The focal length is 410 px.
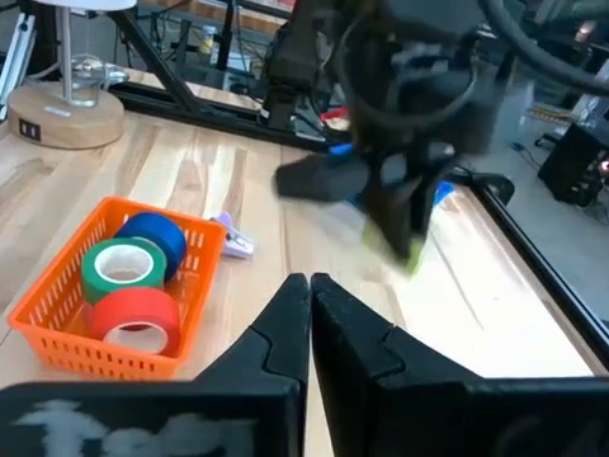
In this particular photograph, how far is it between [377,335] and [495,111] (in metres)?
0.191

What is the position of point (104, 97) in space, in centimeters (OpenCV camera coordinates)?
(-28.2, -18.5, 56.3)

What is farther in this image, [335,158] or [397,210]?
[397,210]

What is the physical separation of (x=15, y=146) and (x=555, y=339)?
0.659 m

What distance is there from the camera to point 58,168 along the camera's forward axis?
458mm

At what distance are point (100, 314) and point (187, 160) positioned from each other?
0.322m

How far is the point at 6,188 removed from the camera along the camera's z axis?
16.04 inches

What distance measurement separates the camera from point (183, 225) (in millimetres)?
367

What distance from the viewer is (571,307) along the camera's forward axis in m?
0.515

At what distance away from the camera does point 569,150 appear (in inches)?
126.54

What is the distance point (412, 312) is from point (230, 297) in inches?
7.60

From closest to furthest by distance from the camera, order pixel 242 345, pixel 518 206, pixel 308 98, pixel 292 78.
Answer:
1. pixel 242 345
2. pixel 292 78
3. pixel 308 98
4. pixel 518 206

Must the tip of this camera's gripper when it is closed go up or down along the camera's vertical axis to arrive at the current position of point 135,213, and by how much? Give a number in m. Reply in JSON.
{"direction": "up", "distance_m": 0.031}

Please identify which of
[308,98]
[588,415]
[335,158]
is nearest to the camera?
[588,415]

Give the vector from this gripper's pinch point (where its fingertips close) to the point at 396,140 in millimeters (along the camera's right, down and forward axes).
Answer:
(52, -72, 147)

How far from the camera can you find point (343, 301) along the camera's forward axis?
0.291 feet

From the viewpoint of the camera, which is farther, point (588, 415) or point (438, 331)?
point (438, 331)

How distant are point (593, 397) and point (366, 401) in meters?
0.035

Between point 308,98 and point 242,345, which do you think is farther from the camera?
point 308,98

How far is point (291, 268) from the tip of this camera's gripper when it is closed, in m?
0.332

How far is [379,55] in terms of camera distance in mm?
246

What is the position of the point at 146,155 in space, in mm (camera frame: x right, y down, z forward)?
(-209, -97, 534)

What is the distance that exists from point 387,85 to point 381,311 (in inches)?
9.81

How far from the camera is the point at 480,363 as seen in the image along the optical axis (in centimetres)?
41.0

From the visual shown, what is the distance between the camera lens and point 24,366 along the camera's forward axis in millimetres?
274

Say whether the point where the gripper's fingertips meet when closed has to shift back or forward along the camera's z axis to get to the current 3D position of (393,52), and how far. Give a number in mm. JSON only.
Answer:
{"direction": "forward", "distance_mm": 133}

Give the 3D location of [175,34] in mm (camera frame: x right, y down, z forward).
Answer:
(-800, -1200, 2501)
